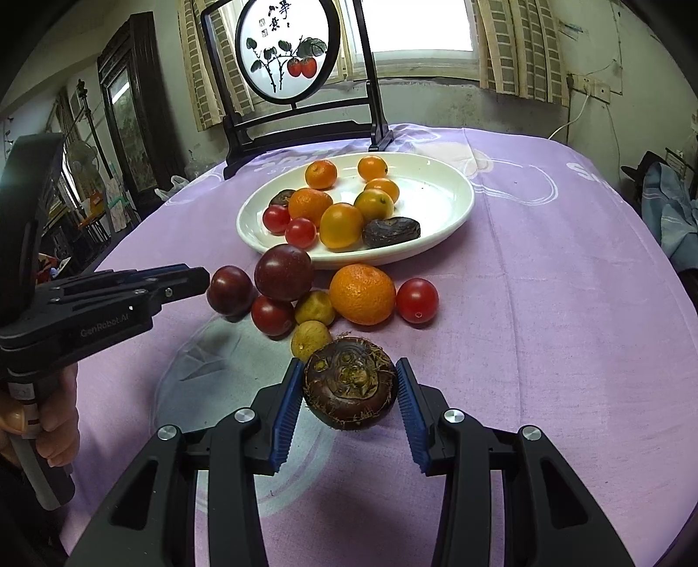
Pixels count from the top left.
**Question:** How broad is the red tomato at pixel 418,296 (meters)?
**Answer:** Around 0.027 metres.

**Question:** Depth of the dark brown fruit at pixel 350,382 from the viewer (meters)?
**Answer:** Around 0.102 metres.

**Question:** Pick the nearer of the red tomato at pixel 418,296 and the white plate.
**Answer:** The red tomato.

